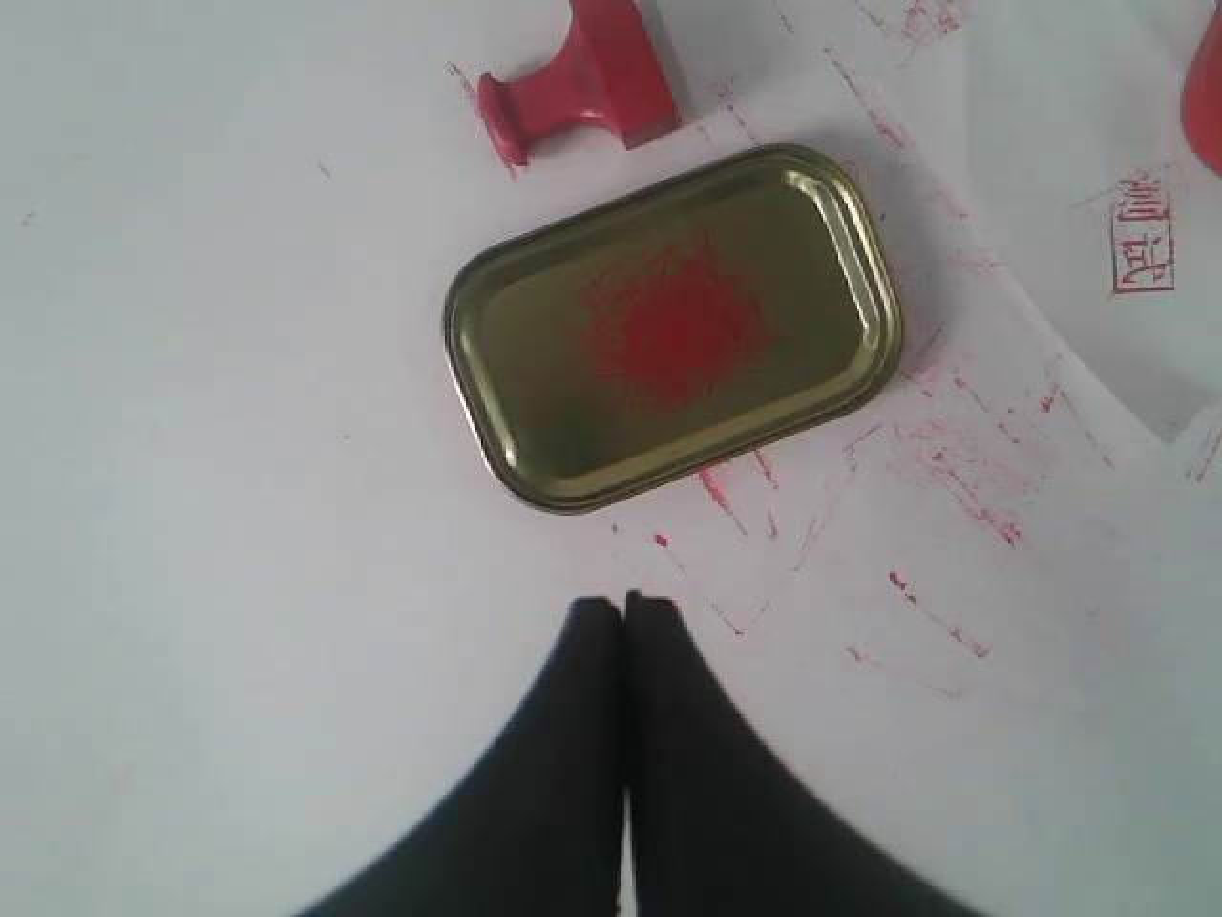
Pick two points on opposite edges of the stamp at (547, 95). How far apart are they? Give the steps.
Physical size ≈ 5.5 cm
Edges: (483, 121), (655, 52)
Apparent size = √((655 - 483)² + (121 - 52)²) = 185 px
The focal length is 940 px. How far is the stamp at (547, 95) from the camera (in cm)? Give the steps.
Depth = focal length × physical size / apparent size = 940 × 5.5 / 185 = 27.9 cm
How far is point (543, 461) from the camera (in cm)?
29.0
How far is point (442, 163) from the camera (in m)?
0.291
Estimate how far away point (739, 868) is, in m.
0.064
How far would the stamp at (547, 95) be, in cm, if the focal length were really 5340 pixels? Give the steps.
Depth = focal length × physical size / apparent size = 5340 × 5.5 / 185 = 158.8 cm
